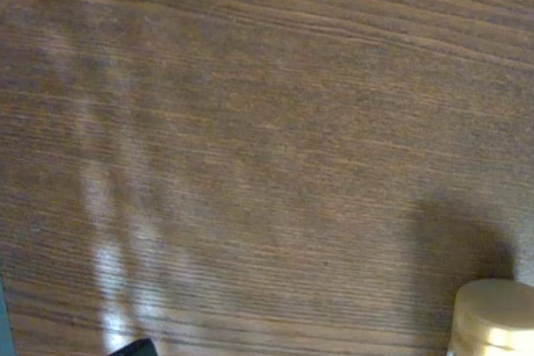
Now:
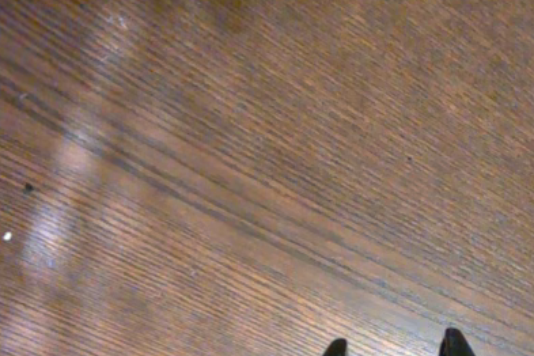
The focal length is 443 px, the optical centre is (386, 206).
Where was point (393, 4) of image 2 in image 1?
[264, 165]
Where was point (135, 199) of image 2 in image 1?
[162, 353]
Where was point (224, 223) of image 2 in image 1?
[222, 349]
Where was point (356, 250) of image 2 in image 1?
[317, 336]
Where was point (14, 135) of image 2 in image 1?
[81, 341]
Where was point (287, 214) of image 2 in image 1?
[259, 329]
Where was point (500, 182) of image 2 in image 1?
[403, 252]
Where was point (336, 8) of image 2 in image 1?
[228, 186]
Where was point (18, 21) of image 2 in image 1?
[54, 277]
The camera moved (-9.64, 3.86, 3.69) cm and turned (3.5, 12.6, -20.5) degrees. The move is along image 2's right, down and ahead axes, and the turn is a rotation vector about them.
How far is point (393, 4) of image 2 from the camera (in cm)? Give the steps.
Match in image 1: (264, 165)
Lens distortion: small
With the camera's turn undone = (264, 165) rotated by (-3.5, -12.6, 20.5) degrees = (174, 128)
Parallax in x = 174 - 393 = -219 px
Pixels from centre = 174 - 386 = -212 px
Depth = (focal length · move right - pixels from centre · move ahead) / parallax = (443 · (-9.64) - (-212) · 3.69) / (-219) = (-4270.52 - (-782.28)) / (-219) = -3488.24 / (-219) = 15.9 cm
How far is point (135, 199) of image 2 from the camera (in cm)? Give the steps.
Match in image 1: (162, 353)
Lens distortion: small
With the camera's turn undone = (162, 353) rotated by (-3.5, -12.6, 20.5) degrees = (-36, 286)
Parallax in x = -36 - 135 = -171 px
Pixels from centre = -36 - 386 = -422 px
Depth = (focal length · move right - pixels from centre · move ahead) / parallax = (443 · (-9.64) - (-422) · 3.69) / (-171) = (-4270.52 - (-1557.18)) / (-171) = -2713.34 / (-171) = 15.9 cm
